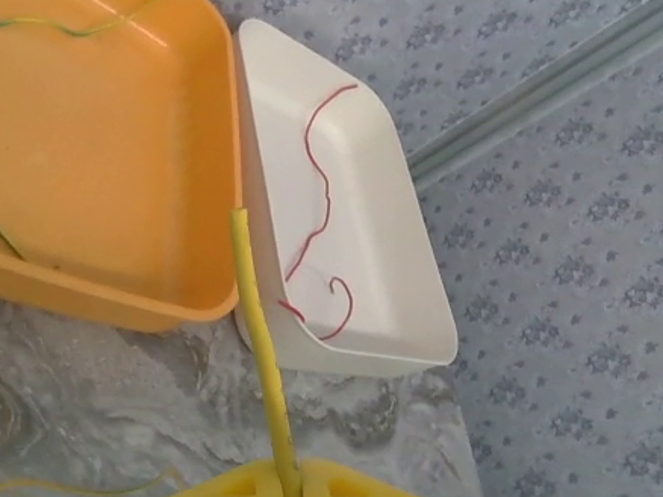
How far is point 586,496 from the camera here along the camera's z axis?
0.679 meters

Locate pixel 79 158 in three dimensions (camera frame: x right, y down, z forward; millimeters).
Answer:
(-199, -71, 456)

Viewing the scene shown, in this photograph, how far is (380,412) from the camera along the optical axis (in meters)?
0.610

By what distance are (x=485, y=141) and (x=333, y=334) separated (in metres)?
0.429

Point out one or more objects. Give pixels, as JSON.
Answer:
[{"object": "yellow cable", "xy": [264, 347]}, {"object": "red cable", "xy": [312, 158]}, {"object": "thin yellow strands", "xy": [20, 484]}]

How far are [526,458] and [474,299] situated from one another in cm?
21.6

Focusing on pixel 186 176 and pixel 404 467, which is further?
pixel 404 467

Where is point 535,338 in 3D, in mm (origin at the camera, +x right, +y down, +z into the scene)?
(256, 114, 767)

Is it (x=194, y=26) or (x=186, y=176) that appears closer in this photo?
(x=186, y=176)

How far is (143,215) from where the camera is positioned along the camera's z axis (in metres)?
0.479

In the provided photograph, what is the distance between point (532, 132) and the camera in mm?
844

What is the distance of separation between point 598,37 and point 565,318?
354 mm

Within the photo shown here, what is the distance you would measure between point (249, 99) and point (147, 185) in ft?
0.404

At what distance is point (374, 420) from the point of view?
0.596m

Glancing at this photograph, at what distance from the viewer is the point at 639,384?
26.62 inches

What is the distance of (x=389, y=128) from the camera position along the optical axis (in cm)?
75.0

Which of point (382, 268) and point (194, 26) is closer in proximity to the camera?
point (194, 26)

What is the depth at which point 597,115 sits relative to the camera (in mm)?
789
